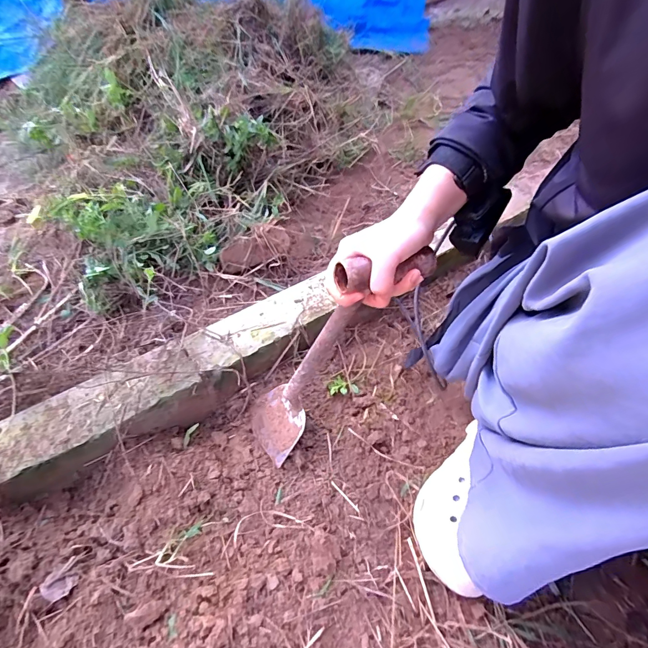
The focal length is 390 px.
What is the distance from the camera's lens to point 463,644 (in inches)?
14.14

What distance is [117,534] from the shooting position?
40.8cm

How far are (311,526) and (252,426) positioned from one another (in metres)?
0.149

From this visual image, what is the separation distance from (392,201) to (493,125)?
0.537 m

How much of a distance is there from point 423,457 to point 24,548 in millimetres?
451

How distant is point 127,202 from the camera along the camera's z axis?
0.637 m

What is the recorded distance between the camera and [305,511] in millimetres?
439

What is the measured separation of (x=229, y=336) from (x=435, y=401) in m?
0.300

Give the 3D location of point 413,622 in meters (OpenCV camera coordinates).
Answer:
(0.086, 0.287, 0.375)

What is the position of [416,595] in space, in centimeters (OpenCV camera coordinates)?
(9.2, 27.1, 39.0)

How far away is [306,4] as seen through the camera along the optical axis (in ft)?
3.273

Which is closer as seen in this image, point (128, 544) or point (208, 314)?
point (128, 544)

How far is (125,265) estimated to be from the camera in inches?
24.74

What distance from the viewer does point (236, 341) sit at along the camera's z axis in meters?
0.533

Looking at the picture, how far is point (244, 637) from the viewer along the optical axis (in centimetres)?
35.5

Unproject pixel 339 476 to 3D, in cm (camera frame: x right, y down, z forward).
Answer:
(1.8, 17.9, 46.1)

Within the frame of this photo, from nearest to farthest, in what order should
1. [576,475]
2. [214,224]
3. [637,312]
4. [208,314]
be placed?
[637,312]
[576,475]
[208,314]
[214,224]

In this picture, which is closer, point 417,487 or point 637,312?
point 637,312

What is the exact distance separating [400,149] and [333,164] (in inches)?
8.13

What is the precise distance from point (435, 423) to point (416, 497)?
0.109 meters

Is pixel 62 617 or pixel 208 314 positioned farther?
pixel 208 314

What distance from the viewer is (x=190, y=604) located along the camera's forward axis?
37.5cm

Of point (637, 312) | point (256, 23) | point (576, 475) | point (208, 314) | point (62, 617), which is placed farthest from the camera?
point (256, 23)
